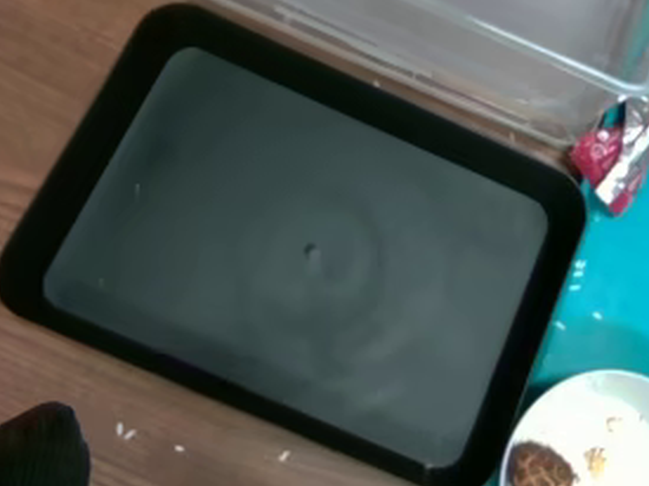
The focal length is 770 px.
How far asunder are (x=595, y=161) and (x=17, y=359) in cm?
33.4

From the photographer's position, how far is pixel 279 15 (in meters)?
0.454

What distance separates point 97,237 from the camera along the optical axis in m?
0.441

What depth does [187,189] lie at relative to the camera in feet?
1.464

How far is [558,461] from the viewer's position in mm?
407

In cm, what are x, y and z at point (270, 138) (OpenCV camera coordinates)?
(-3.0, -6.1, 45.1)

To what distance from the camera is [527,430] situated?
420 millimetres

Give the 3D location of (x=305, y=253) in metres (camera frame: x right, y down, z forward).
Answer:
(-0.009, 0.005, 0.441)

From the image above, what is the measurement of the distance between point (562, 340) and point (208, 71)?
0.259 meters

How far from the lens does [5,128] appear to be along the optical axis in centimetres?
45.0

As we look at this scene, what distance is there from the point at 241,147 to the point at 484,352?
0.596 feet

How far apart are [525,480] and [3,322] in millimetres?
285

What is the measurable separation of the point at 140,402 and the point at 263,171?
0.455 feet

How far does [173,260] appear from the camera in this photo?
0.440m

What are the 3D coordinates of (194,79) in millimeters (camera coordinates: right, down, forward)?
(-73, -96, 456)

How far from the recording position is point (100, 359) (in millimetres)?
432

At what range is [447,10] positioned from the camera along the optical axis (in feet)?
1.209

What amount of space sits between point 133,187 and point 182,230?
0.036 meters
